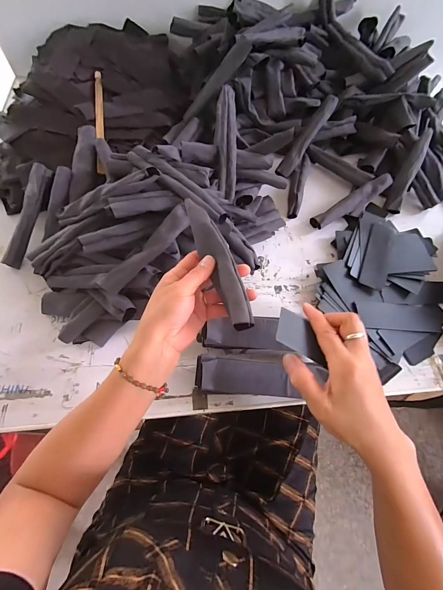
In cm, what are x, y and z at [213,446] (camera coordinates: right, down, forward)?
(-1.5, 29.1, 54.5)

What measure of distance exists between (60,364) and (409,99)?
86.5 centimetres

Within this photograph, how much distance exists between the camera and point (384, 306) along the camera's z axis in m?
0.50

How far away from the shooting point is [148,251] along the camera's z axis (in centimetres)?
42.2

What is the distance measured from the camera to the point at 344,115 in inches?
25.93

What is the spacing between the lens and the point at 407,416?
44.75 inches

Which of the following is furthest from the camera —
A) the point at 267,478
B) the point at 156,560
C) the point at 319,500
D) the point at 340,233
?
the point at 319,500

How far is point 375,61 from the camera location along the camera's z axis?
2.054 feet

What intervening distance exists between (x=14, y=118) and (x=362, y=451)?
763 mm

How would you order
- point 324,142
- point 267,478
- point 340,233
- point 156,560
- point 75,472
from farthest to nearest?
1. point 324,142
2. point 340,233
3. point 267,478
4. point 75,472
5. point 156,560

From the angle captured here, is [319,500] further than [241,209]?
Yes

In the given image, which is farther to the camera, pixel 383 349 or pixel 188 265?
pixel 383 349

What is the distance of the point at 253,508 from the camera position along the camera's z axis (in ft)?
1.50

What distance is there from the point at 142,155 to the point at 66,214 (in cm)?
15.8

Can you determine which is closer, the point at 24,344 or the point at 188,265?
the point at 188,265

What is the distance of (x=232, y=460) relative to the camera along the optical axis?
51.8 cm

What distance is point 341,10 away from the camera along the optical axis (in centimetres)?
69.2

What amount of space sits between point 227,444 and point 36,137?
0.69m

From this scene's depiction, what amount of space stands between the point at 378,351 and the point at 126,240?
436 mm

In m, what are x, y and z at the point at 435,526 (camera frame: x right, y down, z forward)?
(0.204, 0.220, 0.271)

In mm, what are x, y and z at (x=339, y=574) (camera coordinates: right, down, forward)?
(375, 884, 902)

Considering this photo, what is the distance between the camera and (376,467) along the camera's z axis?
267 millimetres

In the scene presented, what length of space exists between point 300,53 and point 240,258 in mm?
490
